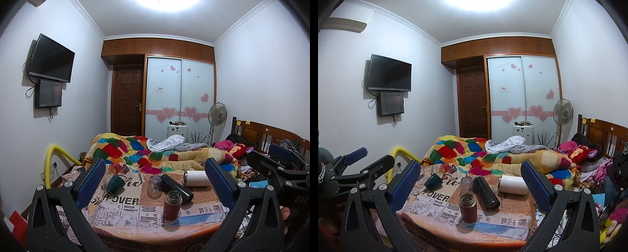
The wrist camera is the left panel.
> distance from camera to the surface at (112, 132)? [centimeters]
It's roughly 312.7 centimeters from the lens.
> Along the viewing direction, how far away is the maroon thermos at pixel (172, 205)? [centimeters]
Close to 32.2 centimeters.
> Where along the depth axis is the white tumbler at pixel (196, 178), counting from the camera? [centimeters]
It's about 51.7 centimeters away.
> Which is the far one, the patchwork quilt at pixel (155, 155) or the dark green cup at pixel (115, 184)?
the patchwork quilt
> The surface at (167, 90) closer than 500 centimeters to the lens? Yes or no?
yes
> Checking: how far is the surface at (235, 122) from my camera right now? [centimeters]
I'd estimate 158.9 centimeters.
